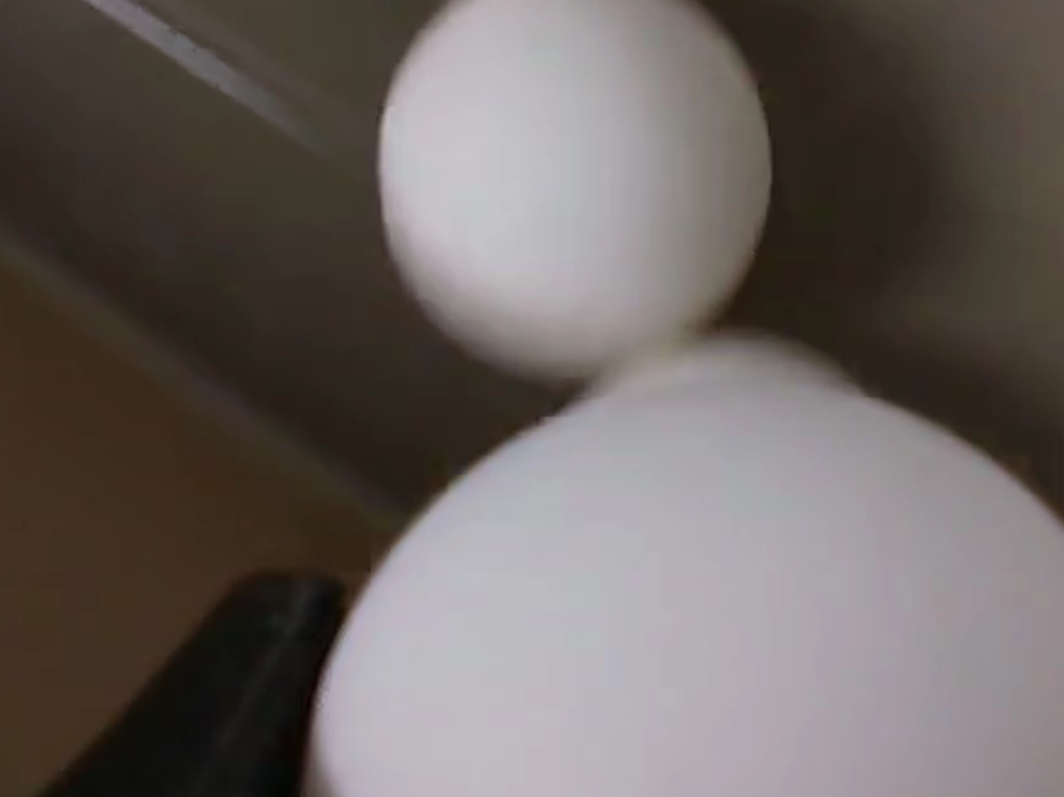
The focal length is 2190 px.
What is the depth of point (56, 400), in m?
0.235
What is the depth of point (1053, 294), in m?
0.242
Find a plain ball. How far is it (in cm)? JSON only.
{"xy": [575, 165], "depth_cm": 20.5}
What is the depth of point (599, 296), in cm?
20.8
